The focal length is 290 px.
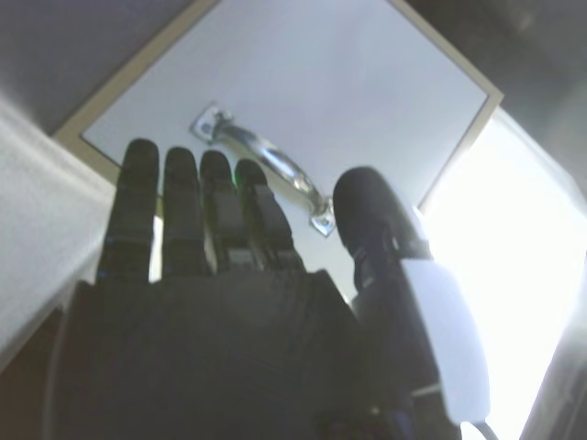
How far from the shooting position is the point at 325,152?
0.799 feet

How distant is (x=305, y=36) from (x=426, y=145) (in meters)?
0.14

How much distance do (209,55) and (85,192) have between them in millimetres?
177

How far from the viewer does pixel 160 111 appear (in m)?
0.21

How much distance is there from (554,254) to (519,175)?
0.616 ft

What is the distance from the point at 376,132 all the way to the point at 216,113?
0.444 ft

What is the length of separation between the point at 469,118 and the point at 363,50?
0.393 feet

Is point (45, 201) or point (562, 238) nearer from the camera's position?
point (45, 201)

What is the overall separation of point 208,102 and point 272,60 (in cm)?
6.6

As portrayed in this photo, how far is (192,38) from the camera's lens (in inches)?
8.82

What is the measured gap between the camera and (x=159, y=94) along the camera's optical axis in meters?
0.22

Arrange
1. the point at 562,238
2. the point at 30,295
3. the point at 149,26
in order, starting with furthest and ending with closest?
1. the point at 562,238
2. the point at 30,295
3. the point at 149,26

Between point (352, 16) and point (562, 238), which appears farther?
point (562, 238)

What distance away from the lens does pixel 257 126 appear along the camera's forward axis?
0.23 metres

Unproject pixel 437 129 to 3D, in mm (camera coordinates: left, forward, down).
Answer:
(-132, 267, -99)

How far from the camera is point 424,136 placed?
26.4 centimetres

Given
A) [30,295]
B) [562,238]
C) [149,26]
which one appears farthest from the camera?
[562,238]

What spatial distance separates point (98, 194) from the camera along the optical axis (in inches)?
11.88

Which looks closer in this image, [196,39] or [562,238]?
[196,39]

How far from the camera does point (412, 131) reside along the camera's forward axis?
0.859 feet

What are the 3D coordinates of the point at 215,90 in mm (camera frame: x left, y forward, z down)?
(62, 226, -114)

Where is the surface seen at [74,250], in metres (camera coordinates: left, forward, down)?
(0.254, 0.327, 0.017)

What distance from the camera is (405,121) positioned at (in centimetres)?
26.1
